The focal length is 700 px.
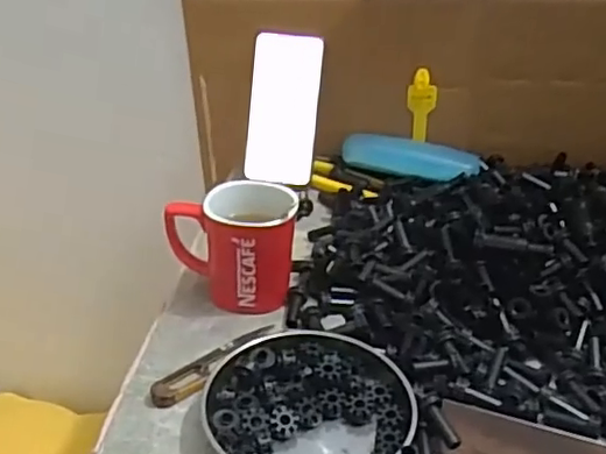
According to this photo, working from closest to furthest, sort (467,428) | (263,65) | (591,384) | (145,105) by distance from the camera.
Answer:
(467,428)
(591,384)
(263,65)
(145,105)

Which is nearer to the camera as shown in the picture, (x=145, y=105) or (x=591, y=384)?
(x=591, y=384)

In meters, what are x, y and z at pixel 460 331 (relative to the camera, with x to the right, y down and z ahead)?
(0.129, 0.085, 0.567)

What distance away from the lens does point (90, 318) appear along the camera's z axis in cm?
111.1

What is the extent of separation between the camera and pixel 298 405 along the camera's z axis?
0.49 meters

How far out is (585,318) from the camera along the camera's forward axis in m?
0.57

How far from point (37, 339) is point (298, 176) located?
0.59 m

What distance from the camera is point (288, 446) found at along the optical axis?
48.3cm

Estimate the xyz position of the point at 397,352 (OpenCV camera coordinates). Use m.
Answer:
(0.073, 0.096, 0.536)

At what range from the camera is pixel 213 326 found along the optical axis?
1.899 feet

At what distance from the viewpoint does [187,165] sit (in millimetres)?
1088

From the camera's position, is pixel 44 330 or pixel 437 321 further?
pixel 44 330

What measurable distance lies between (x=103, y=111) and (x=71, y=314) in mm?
322

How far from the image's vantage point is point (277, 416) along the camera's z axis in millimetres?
478

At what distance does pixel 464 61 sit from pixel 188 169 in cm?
47.5

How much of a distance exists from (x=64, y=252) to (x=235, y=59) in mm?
456

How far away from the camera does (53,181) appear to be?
105.2 centimetres

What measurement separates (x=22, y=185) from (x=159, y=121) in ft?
0.72

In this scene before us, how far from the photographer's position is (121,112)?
106.0 cm

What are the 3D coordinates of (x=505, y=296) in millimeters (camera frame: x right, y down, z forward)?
(173, 59, 593)

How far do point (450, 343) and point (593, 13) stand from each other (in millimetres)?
435

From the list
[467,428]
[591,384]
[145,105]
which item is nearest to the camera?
[467,428]

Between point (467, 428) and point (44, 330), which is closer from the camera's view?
point (467, 428)
